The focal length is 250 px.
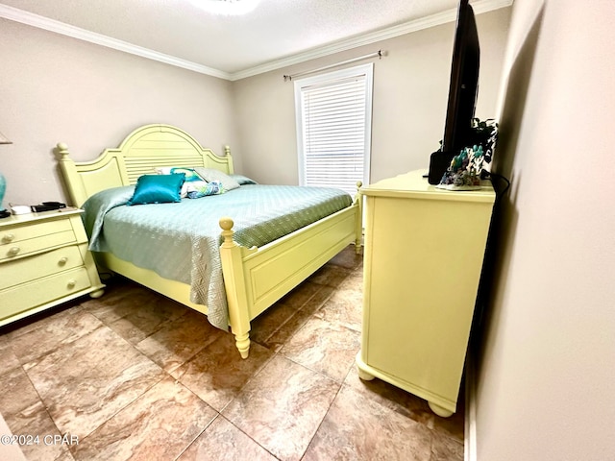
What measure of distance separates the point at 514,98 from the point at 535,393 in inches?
49.7

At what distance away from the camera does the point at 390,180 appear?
1.18 meters

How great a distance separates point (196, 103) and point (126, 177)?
4.55 ft

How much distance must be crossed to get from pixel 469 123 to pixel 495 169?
1.83ft

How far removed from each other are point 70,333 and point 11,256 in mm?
670

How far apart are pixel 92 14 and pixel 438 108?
10.5ft

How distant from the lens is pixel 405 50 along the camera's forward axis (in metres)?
2.51

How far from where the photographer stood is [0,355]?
1543mm

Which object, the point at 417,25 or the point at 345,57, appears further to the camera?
the point at 345,57

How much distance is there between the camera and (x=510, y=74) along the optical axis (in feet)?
4.63

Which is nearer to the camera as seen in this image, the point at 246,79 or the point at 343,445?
the point at 343,445

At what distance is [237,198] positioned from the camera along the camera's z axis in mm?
2389

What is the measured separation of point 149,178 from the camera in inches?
93.0

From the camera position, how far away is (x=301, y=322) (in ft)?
5.83

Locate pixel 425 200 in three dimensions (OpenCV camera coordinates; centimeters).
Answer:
(43, -11, 90)

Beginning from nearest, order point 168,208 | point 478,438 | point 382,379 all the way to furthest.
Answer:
point 478,438 < point 382,379 < point 168,208

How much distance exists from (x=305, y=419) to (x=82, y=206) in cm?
271

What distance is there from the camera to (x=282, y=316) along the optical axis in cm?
184

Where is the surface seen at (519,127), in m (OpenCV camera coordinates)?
(0.81, -0.39, 0.93)

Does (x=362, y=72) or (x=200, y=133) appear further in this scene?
(x=200, y=133)

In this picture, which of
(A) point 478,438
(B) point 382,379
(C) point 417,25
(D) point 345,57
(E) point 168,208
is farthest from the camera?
(D) point 345,57

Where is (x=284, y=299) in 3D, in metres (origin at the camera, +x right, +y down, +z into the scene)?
(-0.19, 0.58, 2.07)

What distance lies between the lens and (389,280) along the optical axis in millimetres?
1055
